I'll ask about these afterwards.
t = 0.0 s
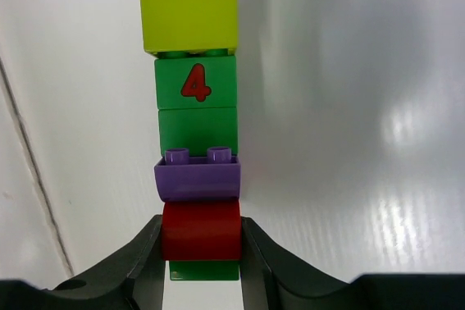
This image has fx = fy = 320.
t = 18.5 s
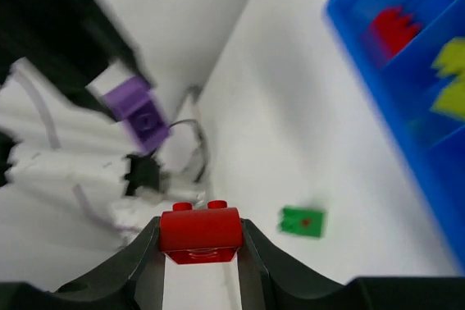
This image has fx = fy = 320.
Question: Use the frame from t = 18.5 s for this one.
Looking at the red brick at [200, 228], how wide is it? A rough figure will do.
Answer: 0.03 m

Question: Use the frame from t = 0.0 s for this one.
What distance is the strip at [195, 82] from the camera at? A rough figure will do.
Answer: 0.12 m

